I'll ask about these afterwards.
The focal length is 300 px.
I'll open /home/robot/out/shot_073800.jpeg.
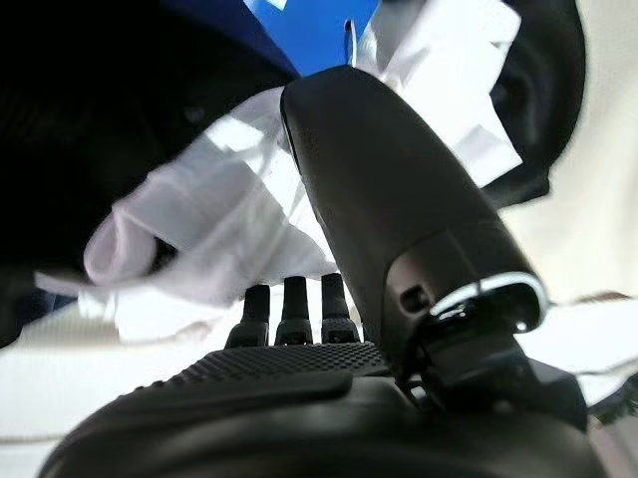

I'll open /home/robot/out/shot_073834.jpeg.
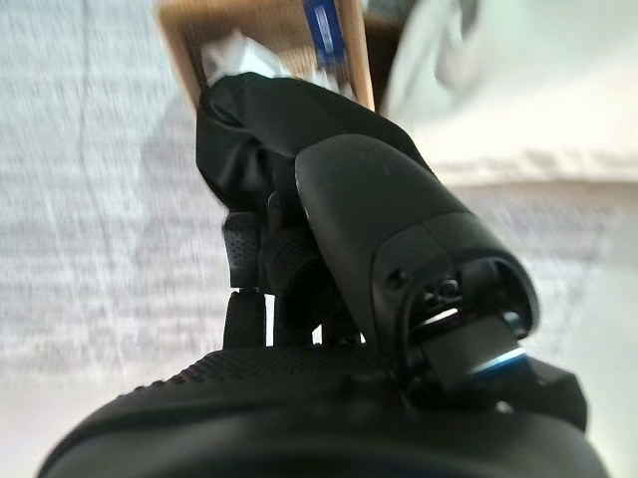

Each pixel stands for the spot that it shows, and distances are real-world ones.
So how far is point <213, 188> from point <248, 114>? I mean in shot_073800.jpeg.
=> Approximately 3.7 cm
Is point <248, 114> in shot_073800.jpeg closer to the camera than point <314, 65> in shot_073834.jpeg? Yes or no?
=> Yes
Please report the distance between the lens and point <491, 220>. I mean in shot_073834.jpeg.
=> Approximately 113.4 cm
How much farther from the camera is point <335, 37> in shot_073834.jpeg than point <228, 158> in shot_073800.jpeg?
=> 42.9 cm
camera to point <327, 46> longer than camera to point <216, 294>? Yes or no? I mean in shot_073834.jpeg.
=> No
